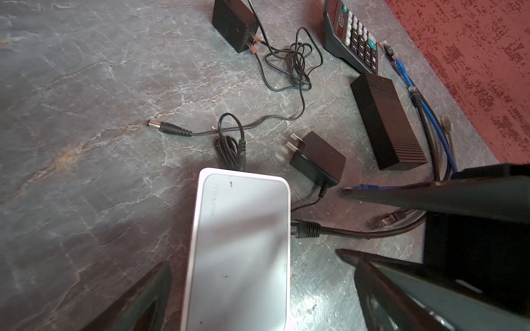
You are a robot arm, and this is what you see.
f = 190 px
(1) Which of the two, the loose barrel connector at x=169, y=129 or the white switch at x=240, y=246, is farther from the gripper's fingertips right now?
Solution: loose barrel connector
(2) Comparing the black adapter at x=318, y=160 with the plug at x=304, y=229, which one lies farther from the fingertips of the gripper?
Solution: black adapter
